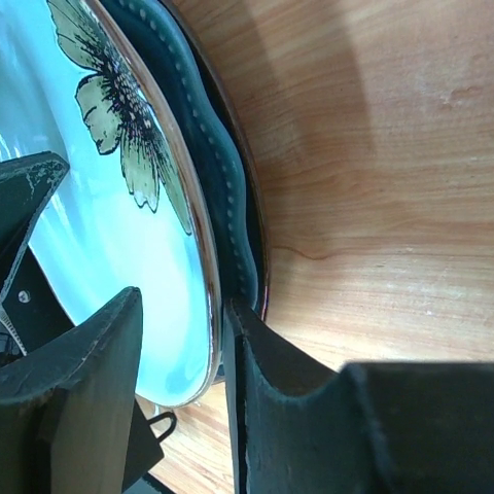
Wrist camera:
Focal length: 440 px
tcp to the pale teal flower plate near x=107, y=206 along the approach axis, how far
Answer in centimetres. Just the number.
7.3
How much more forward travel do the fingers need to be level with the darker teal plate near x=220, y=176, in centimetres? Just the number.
2.2
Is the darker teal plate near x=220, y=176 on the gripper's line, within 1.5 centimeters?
no
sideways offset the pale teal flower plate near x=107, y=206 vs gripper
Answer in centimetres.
left: 3.9
